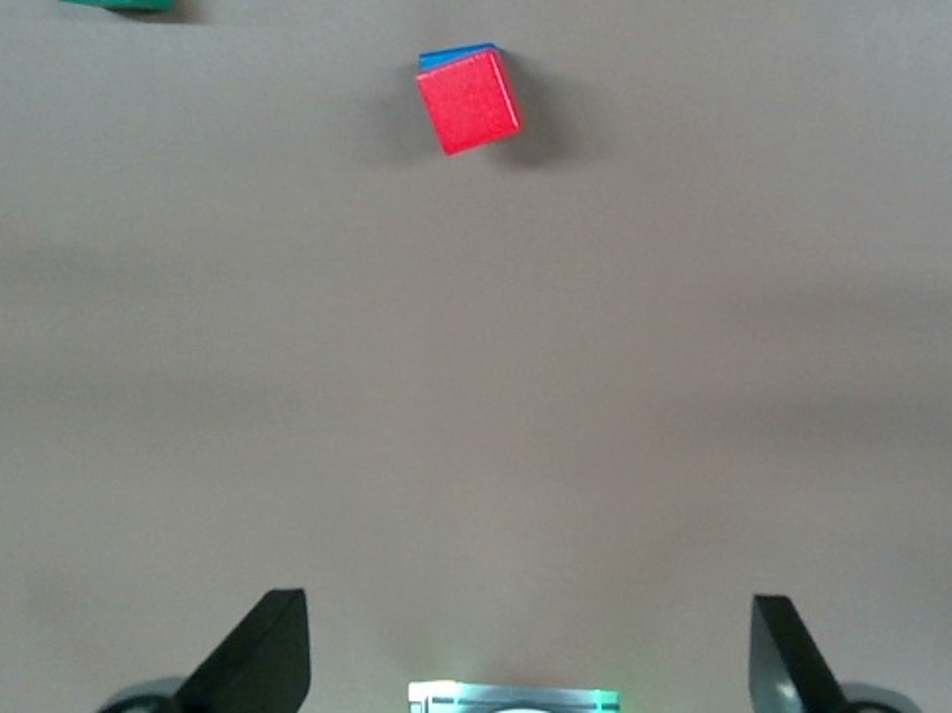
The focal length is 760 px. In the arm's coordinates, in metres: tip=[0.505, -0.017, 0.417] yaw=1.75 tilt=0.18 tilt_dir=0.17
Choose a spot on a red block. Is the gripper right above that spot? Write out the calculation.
Red block: at (470, 100)
Spot straight below the gripper: (566, 253)
Error right in the image ≈ -0.055 m
Error up in the image ≈ 0.110 m
Image right, in the arm's axes = (cos(yaw), sin(yaw)) = (cos(1.75), sin(1.75)) = (-0.178, 0.984)
Image up, in the arm's axes = (-sin(yaw), cos(yaw)) = (-0.984, -0.178)
Move = error right × image right + error up × image up = -0.055 × (-0.178, 0.984) + 0.110 × (-0.984, -0.178) = (-0.098, -0.074) m
Goal = tip + move = (0.505, -0.017) + (-0.098, -0.074) = (0.407, -0.091) m
Length of the move = √((-0.098)² + (-0.074)²) = 0.123 m
Lined up (within 0.02 m)? 0.123 ≥ 0.02, so no
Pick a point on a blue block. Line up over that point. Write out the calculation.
Blue block: at (462, 53)
Spot straight below the gripper: (566, 253)
Error right in the image ≈ -0.062 m
Error up in the image ≈ 0.138 m
Image right, in the arm's axes = (cos(yaw), sin(yaw)) = (cos(1.75), sin(1.75)) = (-0.178, 0.984)
Image up, in the arm's axes = (-sin(yaw), cos(yaw)) = (-0.984, -0.178)
Move = error right × image right + error up × image up = -0.062 × (-0.178, 0.984) + 0.138 × (-0.984, -0.178) = (-0.125, -0.086) m
Goal = tip + move = (0.505, -0.017) + (-0.125, -0.086) = (0.380, -0.103) m
Length of the move = √((-0.125)² + (-0.086)²) = 0.152 m
Lined up already (within 0.02 m)? 0.152 ≥ 0.02, so no
